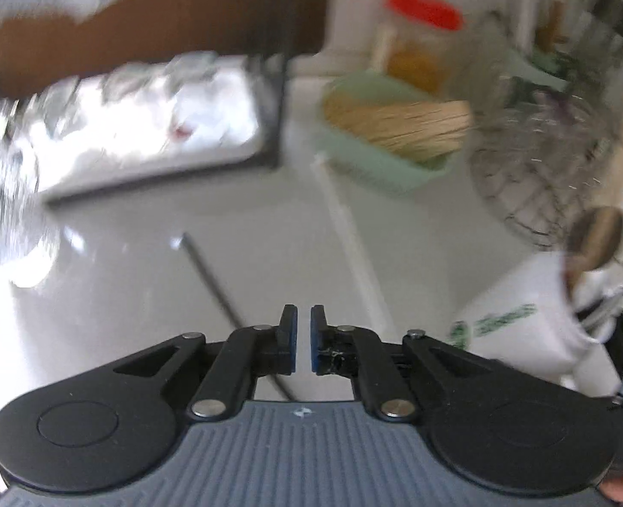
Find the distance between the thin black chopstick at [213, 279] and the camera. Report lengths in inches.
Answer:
9.6 inches
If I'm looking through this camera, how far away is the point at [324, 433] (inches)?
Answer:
2.1 inches
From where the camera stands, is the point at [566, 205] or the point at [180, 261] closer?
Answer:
the point at [180, 261]
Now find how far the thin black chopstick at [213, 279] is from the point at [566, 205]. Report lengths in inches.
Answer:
19.4 inches
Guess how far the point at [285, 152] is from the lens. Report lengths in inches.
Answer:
12.6 inches
